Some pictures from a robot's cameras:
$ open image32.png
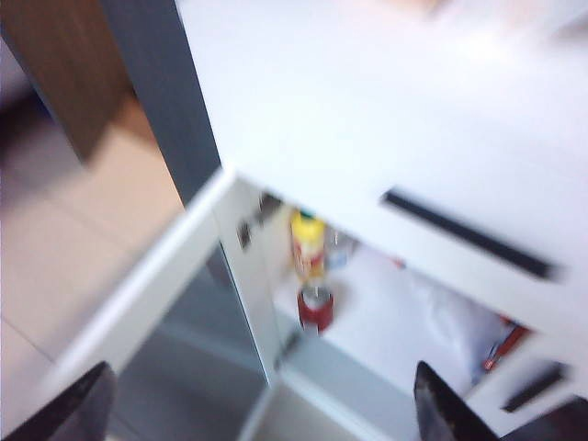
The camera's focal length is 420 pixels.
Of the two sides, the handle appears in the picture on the right.
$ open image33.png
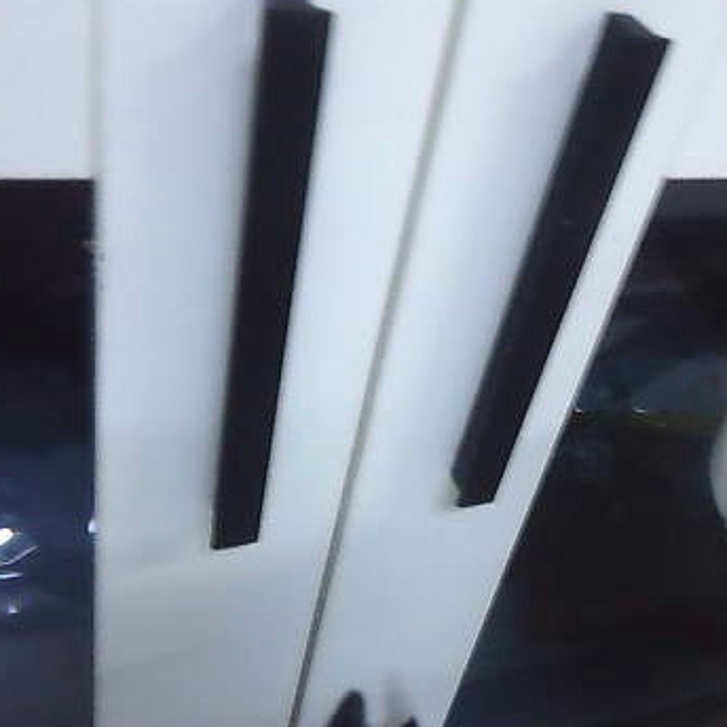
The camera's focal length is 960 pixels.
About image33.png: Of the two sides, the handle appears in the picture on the right.
